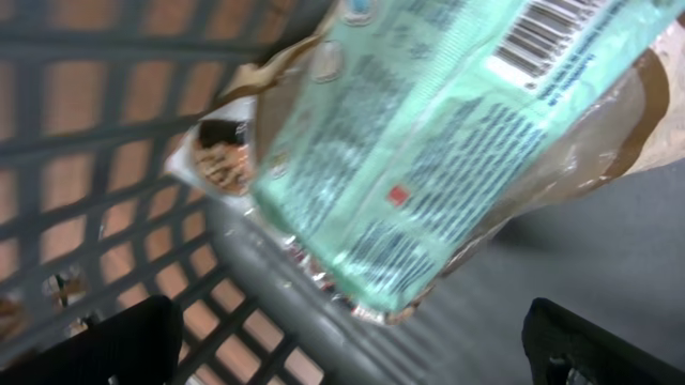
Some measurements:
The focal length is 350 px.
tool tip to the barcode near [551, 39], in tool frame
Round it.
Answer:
Right: 2 inches, up: 3 inches, forward: 1 inch
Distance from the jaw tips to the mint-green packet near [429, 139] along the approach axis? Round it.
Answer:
1 inch
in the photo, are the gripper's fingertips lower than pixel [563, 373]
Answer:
No
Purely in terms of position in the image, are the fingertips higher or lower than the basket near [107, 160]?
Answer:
Lower
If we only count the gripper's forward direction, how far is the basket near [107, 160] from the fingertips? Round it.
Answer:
2 inches
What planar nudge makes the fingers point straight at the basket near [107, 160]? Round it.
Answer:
Left: 3 inches, up: 1 inch
